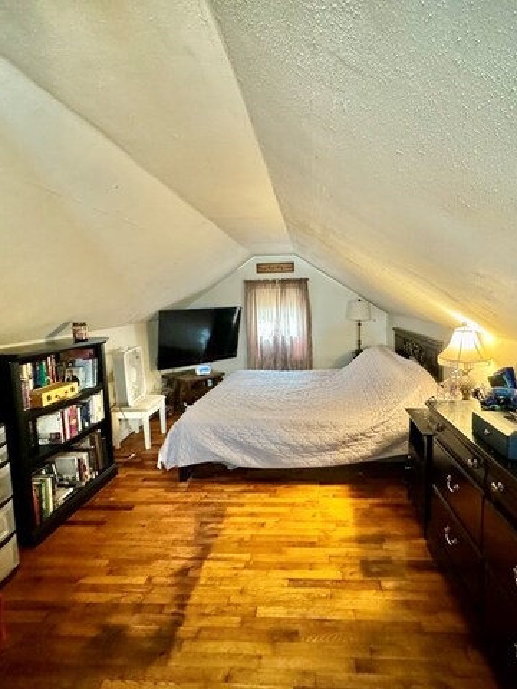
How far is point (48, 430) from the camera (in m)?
2.697
